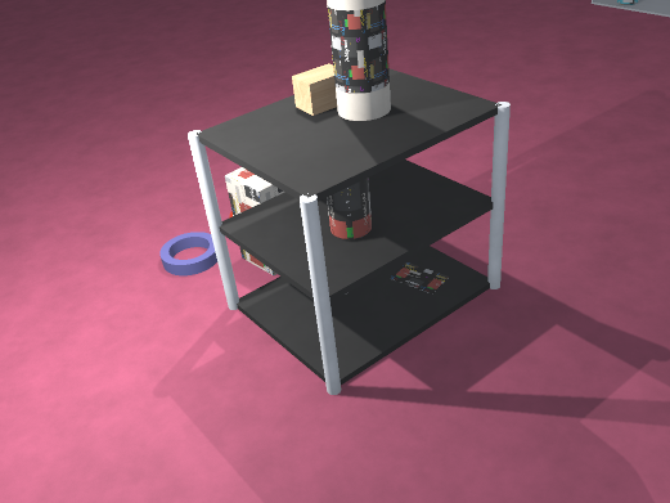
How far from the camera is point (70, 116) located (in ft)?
6.423

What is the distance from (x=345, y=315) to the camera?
1.110 metres

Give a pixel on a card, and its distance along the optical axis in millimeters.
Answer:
[419, 278], 1171 millimeters

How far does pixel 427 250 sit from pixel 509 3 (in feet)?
4.978

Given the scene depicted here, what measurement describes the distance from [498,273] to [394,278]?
17.1 centimetres

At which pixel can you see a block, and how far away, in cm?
(315, 90), 99.3 cm

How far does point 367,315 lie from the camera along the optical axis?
1.105 meters

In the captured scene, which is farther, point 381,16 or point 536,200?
point 536,200

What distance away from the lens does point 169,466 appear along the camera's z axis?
0.908m

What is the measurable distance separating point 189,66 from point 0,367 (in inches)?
52.95

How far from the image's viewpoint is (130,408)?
1.001 metres

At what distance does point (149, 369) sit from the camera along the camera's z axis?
1.065 metres

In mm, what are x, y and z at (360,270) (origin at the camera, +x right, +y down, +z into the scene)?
(35, 26, 947)

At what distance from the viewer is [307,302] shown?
114.7cm

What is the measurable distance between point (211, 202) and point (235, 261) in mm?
252

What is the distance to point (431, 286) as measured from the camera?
115.1 cm

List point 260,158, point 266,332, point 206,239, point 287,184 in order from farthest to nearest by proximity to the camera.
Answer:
point 206,239, point 266,332, point 260,158, point 287,184

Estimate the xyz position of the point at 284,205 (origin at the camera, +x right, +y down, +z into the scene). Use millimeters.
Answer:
(-80, -73, 1112)
